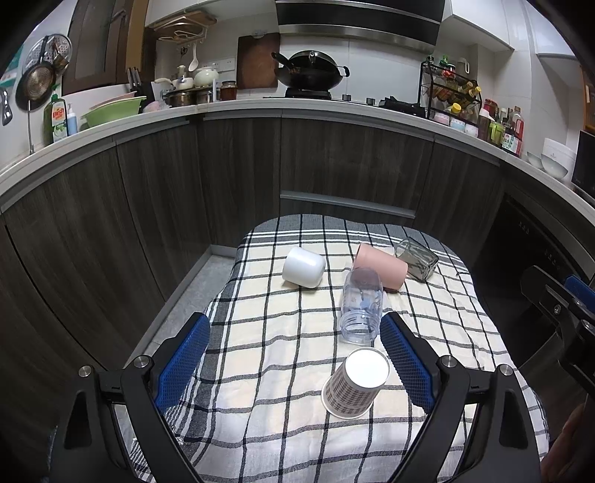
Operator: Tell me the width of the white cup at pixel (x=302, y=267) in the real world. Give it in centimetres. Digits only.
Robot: 7.1
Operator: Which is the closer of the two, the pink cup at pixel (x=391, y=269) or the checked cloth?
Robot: checked cloth
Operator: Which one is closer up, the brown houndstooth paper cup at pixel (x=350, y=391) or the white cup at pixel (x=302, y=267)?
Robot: brown houndstooth paper cup
